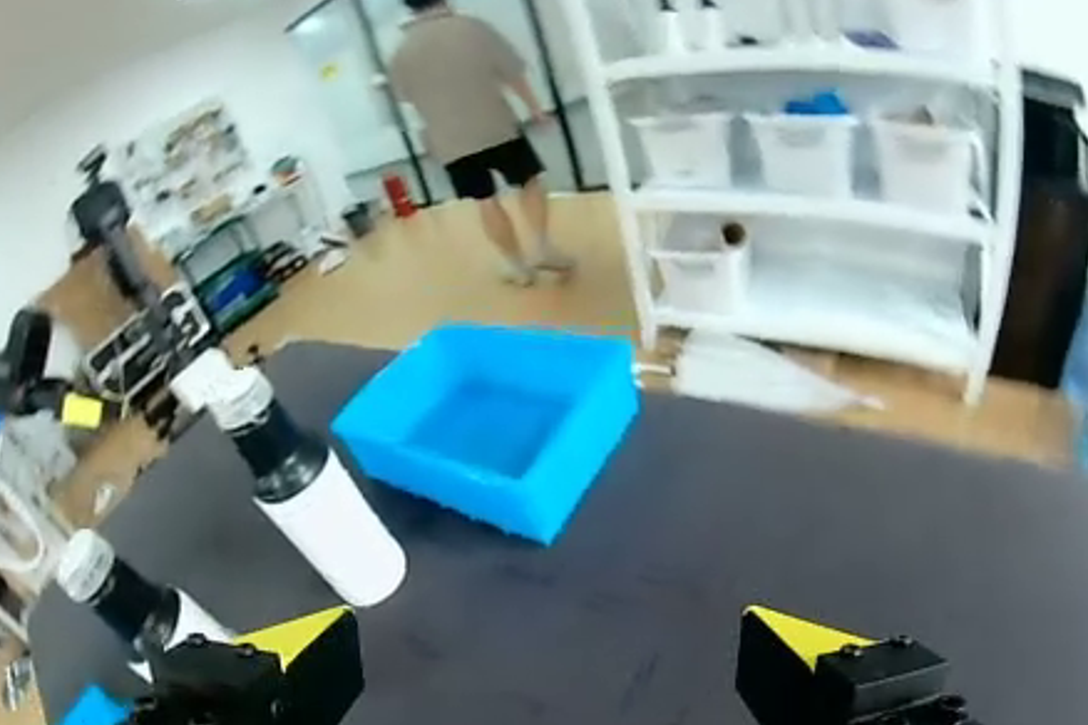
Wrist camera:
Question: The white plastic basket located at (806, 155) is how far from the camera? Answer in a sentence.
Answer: The depth is 1086 mm.

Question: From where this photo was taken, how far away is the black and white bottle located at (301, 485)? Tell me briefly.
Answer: Roughly 296 mm.

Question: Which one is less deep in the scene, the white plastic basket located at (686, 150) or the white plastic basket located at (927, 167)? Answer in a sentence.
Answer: The white plastic basket located at (927, 167) is the nearer one.

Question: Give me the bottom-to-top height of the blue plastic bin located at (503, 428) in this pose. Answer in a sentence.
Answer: I'd say 73 mm.

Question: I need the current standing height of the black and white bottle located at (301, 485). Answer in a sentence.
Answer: It stands 197 mm high.

